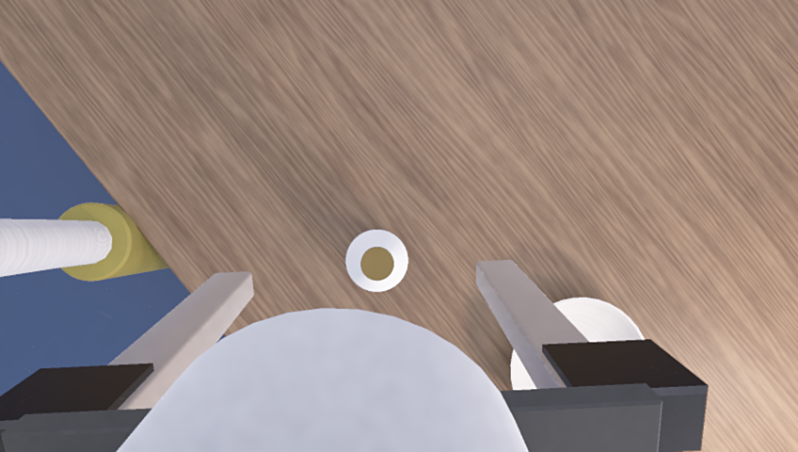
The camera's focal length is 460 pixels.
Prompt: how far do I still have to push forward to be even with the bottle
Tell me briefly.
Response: Something like 0.230 m.

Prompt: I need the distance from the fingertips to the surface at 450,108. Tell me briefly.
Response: Around 0.441 m, I'd say.

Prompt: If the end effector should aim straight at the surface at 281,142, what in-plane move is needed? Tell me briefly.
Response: Go 0.118 m to the left and 0.037 m up.

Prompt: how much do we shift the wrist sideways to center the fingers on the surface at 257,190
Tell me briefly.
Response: 0.148 m to the left, roughly.

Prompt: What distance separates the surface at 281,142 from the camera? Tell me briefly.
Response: 0.561 m or so.

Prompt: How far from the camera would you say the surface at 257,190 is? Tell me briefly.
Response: Depth: 0.558 m.

